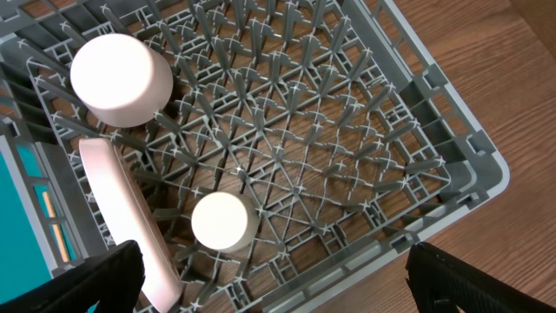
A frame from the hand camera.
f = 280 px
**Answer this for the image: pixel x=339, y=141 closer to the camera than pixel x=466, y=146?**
No.

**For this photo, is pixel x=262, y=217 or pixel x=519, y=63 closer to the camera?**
pixel x=262, y=217

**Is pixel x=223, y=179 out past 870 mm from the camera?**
No.

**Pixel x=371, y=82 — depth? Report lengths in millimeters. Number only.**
421

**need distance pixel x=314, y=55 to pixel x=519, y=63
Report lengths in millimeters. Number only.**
335

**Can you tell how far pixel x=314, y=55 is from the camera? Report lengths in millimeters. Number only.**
433

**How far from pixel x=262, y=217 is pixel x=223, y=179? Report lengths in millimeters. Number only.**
78

